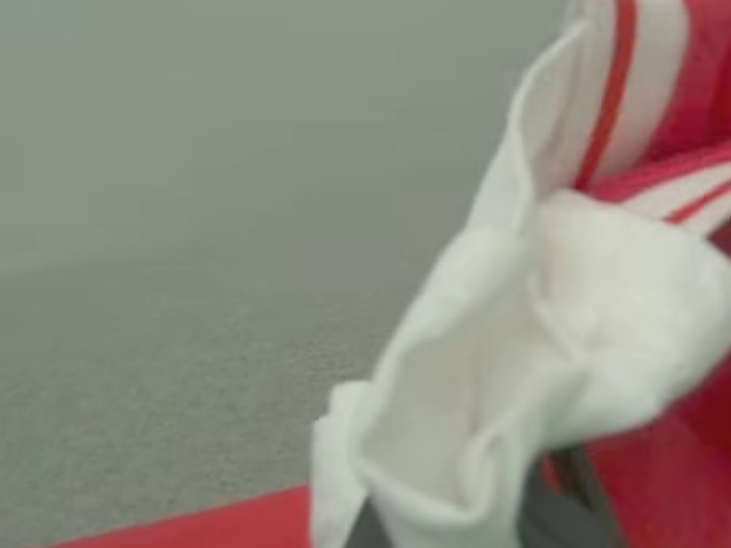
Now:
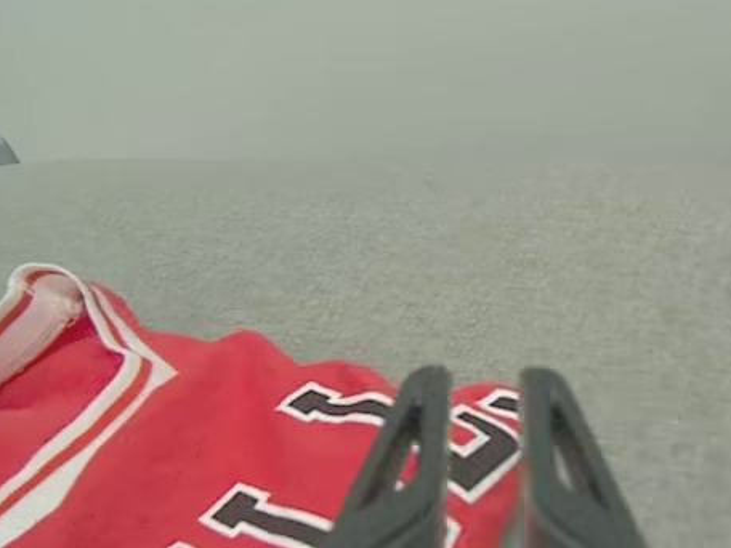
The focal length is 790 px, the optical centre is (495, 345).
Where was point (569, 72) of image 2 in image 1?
[424, 108]
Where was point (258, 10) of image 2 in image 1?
[118, 101]
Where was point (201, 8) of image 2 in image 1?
[64, 109]
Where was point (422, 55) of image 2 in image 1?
[282, 116]
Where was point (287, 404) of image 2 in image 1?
moved
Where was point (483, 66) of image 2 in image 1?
[342, 117]
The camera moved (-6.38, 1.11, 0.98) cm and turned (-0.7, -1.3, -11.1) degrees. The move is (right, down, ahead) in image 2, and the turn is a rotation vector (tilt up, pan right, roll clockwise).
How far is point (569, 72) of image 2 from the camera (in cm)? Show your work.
Same point in image 1: (424, 108)
Lens distortion: small
Without the rotation = (424, 108) rotated by (0.7, 1.3, 11.1) degrees = (490, 90)
Parallax in x = 490 - 569 = -79 px
Pixels from centre = 490 - 495 = -5 px
Depth = (focal length * move right - pixels from centre * move ahead) / parallax = (790 * (-6.38) - (-5) * 0.98) / (-79) = (-5040.2 - (-4.9)) / (-79) = -5035.3 / (-79) = 63.7 cm
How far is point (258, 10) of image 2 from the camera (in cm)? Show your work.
Same point in image 1: (118, 101)
Lens distortion: small
Without the rotation = (118, 101) rotated by (0.7, 1.3, 11.1) degrees = (192, 27)
Parallax in x = 192 - 258 = -66 px
Pixels from centre = 192 - 495 = -303 px
Depth = (focal length * move right - pixels from centre * move ahead) / parallax = (790 * (-6.38) - (-303) * 0.98) / (-66) = (-5040.2 - (-296.94)) / (-66) = -4743.26 / (-66) = 71.9 cm
